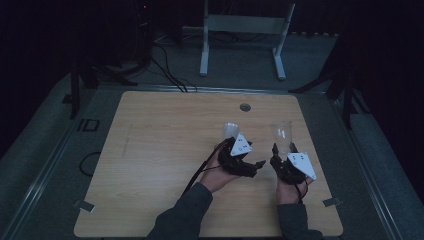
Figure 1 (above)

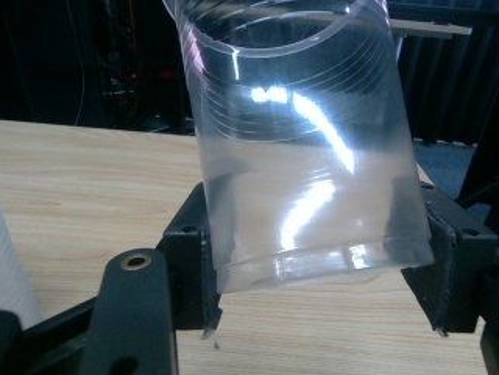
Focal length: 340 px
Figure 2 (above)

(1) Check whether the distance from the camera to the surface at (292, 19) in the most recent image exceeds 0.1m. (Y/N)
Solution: N
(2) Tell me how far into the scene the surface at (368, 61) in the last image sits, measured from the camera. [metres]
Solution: approx. 0.075m
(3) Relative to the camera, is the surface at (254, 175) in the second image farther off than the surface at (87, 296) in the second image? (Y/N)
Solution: N
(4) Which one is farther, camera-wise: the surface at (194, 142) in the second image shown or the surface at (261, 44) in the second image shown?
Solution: the surface at (194, 142) in the second image shown
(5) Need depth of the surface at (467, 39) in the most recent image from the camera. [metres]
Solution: approx. 1.789m
